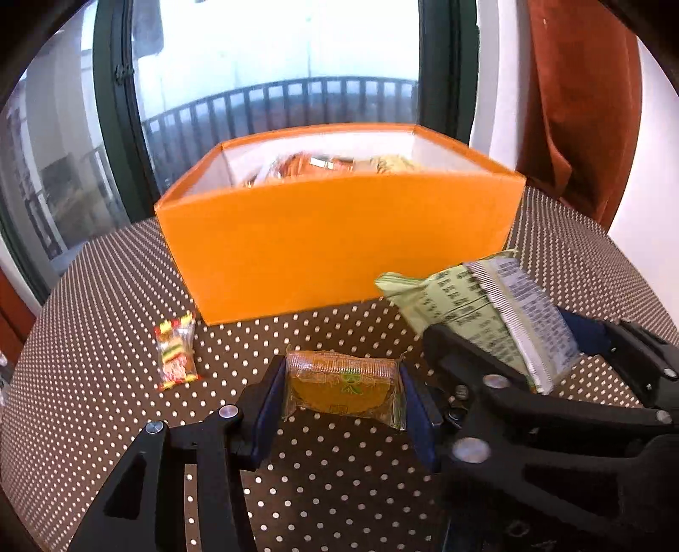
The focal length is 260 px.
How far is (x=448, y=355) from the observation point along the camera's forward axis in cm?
8.9

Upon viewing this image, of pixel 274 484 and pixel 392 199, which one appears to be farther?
pixel 392 199

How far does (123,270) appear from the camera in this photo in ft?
0.912

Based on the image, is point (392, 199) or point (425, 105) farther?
point (425, 105)

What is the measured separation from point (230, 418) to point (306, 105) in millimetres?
760

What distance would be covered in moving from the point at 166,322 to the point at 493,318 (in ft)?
0.855

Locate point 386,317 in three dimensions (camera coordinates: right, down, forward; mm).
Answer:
(36, 19, 213)

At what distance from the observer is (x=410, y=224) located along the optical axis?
192 millimetres

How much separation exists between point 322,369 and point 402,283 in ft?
0.182

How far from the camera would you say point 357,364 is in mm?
109

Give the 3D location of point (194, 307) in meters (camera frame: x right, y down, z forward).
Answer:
(-0.144, 0.013, 0.225)

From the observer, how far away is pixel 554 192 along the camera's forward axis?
17.22 inches

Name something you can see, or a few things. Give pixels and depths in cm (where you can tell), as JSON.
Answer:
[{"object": "orange box", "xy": [340, 238], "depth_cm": 18.8}, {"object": "dotted tablecloth", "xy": [106, 361]}, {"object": "small orange snack", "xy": [344, 384], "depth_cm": 10.9}]

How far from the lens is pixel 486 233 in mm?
215

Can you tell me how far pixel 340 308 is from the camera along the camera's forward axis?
0.727 ft

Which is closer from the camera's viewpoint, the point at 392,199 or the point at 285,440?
the point at 285,440

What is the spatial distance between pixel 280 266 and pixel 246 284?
0.032 metres

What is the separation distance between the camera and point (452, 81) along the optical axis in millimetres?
448
